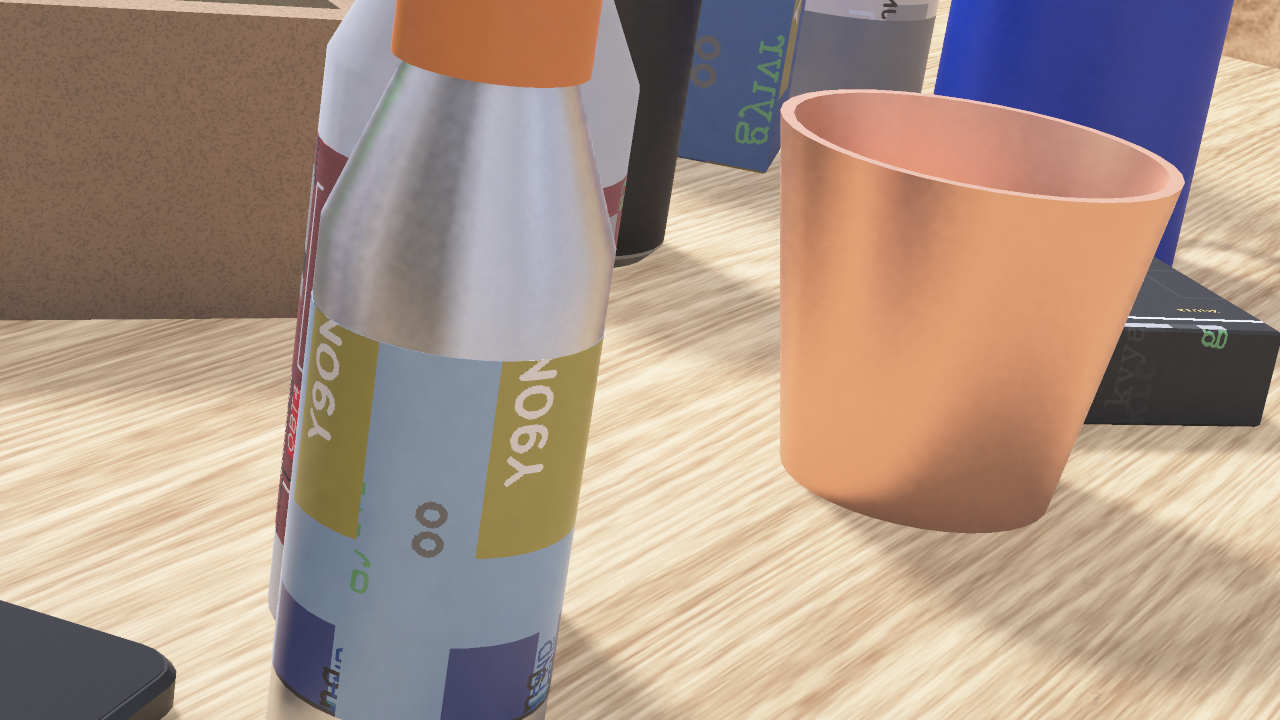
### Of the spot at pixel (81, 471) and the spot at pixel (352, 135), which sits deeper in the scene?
the spot at pixel (81, 471)

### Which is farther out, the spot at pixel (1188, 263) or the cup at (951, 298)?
the spot at pixel (1188, 263)

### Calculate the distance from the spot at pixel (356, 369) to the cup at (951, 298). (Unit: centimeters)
17.6cm

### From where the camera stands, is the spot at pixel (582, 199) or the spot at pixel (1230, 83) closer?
the spot at pixel (582, 199)

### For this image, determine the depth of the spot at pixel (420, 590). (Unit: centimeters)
35.2cm

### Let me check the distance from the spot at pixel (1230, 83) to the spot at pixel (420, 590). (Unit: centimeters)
81.0cm

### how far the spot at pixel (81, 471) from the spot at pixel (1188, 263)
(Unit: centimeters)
41.3cm

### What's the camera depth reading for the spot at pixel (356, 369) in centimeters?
34.5cm

